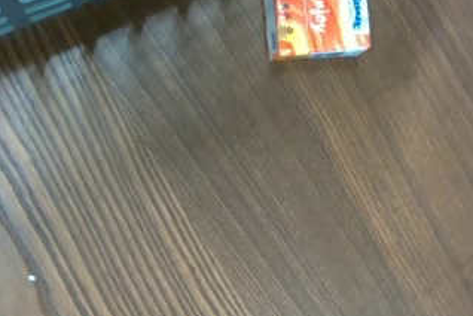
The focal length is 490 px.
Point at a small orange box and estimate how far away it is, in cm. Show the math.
Pixel: (316, 9)
Edge pixels: (266, 21), (367, 16)
Apparent span = √((367 − 266)² + (21 − 16)²) = 101 px
Physical span ≈ 7.6 cm
Distance from the camera = focal length × physical span ÷ apparent span = 490 × 7.6 ÷ 101 = 36.9 cm
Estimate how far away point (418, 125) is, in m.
0.397
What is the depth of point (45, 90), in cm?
33.2
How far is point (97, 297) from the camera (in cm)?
34.2
